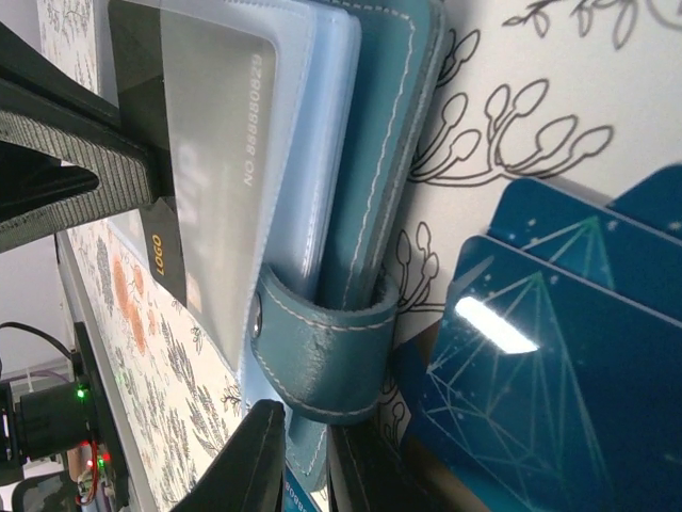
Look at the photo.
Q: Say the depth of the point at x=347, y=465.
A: 6.6 cm
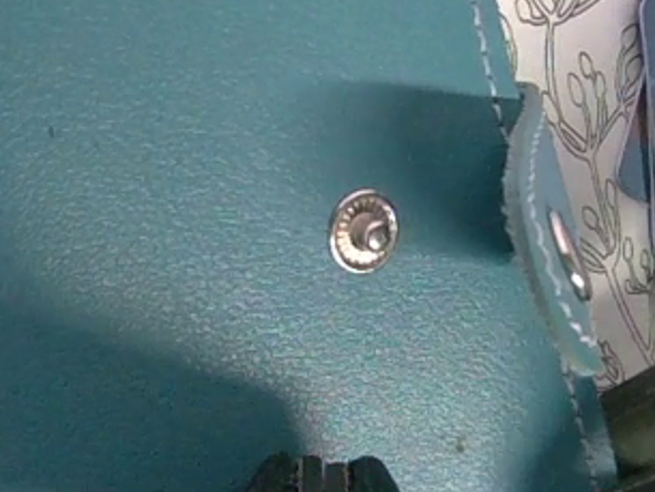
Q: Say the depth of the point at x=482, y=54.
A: 10.7 cm
